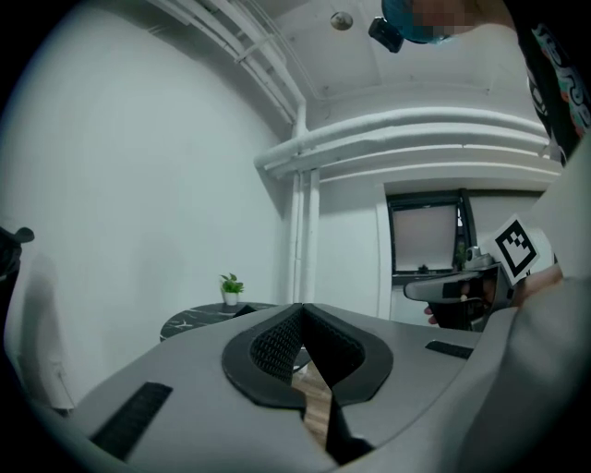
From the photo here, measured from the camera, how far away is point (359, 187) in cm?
122.1

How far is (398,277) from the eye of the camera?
1.201m

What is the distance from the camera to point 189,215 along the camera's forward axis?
75.4cm

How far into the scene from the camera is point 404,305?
1146mm

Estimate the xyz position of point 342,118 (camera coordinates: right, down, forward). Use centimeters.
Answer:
(49.7, -131.2, 124.0)

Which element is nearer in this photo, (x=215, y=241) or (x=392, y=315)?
(x=215, y=241)

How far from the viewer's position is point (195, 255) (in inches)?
30.82

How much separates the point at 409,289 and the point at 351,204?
3.913 feet

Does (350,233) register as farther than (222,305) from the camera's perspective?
Yes

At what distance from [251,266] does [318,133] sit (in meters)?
1.226

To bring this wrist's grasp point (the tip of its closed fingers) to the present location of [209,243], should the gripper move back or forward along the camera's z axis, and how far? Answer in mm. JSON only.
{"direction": "forward", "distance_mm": 760}

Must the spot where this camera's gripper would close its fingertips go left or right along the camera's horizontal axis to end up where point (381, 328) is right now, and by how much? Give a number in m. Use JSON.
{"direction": "right", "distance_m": 0.038}

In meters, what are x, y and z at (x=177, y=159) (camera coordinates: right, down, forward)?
(-0.751, -0.487, 0.652)

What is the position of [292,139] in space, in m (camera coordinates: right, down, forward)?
(-0.042, -0.802, 1.022)

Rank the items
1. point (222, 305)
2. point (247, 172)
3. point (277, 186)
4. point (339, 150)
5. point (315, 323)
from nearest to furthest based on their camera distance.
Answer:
point (315, 323) → point (222, 305) → point (339, 150) → point (247, 172) → point (277, 186)

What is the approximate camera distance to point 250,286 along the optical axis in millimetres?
1175

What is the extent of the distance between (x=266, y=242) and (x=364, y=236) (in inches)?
36.38

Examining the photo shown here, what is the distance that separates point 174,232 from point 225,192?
0.477 metres

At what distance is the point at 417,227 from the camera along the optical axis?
118.6cm

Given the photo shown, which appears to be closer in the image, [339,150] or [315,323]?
[315,323]

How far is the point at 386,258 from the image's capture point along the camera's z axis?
1025 mm

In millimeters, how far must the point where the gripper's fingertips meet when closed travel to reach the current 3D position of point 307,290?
1060

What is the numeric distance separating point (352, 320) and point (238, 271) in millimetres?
1150

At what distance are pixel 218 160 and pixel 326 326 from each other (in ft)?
4.002

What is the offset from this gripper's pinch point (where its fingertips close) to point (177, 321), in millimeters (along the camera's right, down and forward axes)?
(-608, 376, 398)

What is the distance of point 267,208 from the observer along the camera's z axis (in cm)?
140.4

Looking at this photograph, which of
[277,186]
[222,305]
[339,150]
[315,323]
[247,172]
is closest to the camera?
[315,323]
